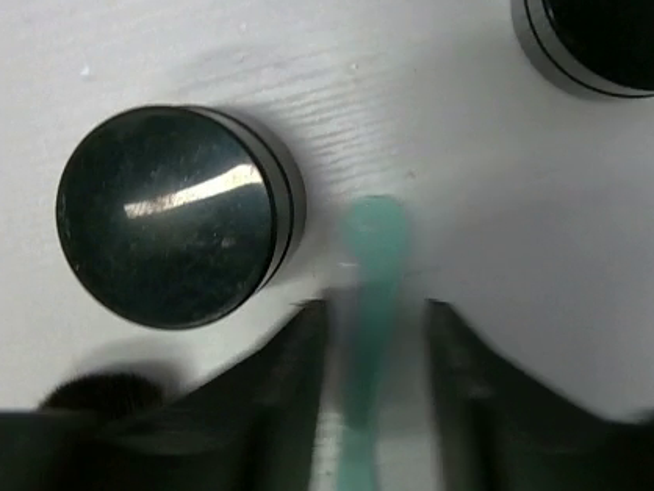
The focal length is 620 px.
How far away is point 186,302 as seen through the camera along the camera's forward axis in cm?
12.7

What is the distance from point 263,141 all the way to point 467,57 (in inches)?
1.99

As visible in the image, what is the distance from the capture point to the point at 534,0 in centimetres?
11.3

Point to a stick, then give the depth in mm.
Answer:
[368, 310], 152 mm

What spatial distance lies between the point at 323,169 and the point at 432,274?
3.6 centimetres

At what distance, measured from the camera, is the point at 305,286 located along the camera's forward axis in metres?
0.154

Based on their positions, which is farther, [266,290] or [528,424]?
[266,290]

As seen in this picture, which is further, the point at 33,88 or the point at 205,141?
the point at 33,88

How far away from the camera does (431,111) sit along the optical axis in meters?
0.142

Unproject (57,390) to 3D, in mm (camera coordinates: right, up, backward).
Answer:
(-71, -38, -168)

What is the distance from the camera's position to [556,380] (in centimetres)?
14.8

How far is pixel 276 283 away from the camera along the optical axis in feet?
0.508

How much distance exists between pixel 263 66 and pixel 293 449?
9.1 centimetres

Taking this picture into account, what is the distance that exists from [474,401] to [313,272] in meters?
0.074

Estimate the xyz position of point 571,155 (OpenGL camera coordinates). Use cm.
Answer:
(5.7, 2.1, -13.9)

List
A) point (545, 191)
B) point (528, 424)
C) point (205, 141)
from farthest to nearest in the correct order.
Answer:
point (545, 191) > point (205, 141) > point (528, 424)

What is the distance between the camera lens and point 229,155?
0.394 ft

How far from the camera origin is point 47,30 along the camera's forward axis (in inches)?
6.00
